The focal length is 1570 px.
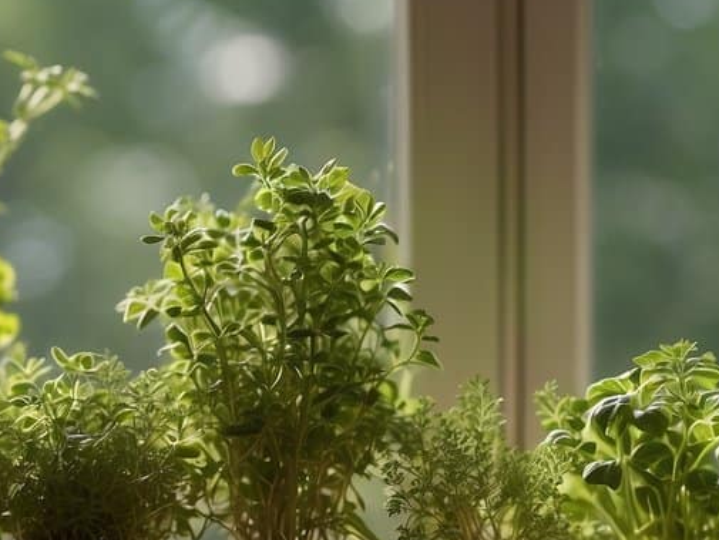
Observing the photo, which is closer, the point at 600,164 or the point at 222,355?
the point at 222,355

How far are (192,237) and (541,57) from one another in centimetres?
46

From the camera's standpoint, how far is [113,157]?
5.16 ft

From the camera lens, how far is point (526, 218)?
4.92ft

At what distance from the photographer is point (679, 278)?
160 cm

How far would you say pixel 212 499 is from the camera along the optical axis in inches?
49.0

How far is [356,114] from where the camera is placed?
5.12 ft

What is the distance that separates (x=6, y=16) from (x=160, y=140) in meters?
0.20

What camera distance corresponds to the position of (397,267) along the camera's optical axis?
136 centimetres

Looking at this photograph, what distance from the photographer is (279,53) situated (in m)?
1.59

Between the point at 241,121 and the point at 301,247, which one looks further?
the point at 241,121

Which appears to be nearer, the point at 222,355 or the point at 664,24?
the point at 222,355

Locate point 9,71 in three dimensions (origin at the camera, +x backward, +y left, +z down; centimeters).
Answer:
(-156, 35, -20)

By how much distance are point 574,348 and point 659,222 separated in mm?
202

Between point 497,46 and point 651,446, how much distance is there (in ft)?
1.56

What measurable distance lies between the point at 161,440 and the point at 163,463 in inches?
1.6

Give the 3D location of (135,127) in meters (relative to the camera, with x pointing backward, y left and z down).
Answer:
(-1.58, 0.22, -0.14)

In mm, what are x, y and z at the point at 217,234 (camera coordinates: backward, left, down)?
(-1236, 112, -28)

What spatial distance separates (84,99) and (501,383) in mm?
499

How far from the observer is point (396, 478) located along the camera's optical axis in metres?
1.23

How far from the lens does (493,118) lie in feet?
4.92
